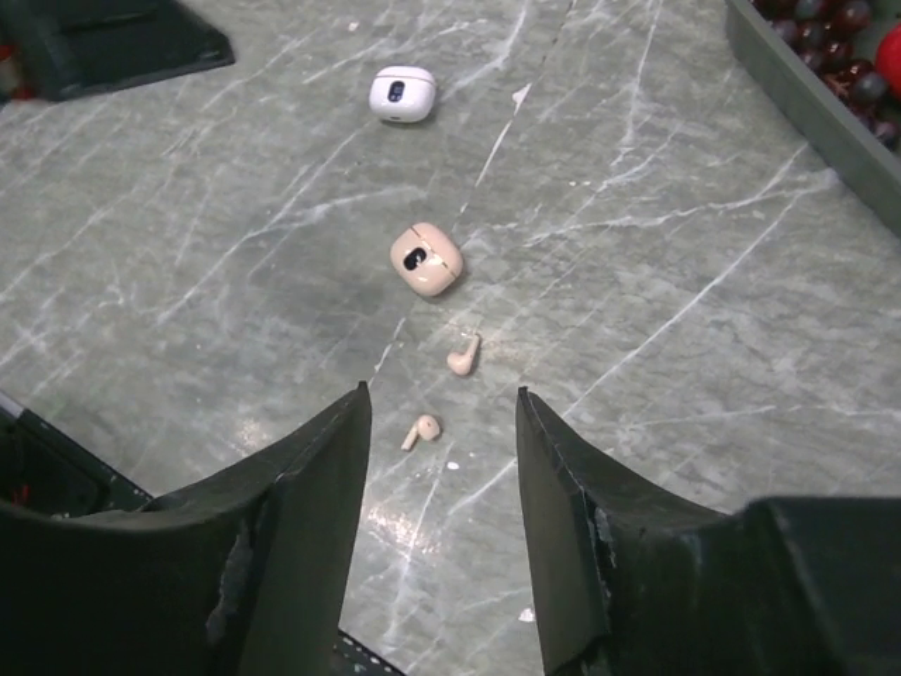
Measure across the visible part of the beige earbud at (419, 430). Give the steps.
Physical span ≈ 2.6 cm
Edge pixels: (405, 437), (438, 423)
Span in the image = sqrt((438 - 405)^2 + (437 - 423)^2) = 36 px
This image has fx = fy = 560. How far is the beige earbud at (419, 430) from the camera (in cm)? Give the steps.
Distance from the camera = focal length * physical span / span in the image = 560 * 2.6 / 36 = 40.4 cm
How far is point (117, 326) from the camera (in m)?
0.474
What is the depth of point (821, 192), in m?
0.380
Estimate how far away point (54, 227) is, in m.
0.515
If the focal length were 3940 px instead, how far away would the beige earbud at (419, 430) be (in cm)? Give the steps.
Distance from the camera = focal length * physical span / span in the image = 3940 * 2.6 / 36 = 284.6 cm
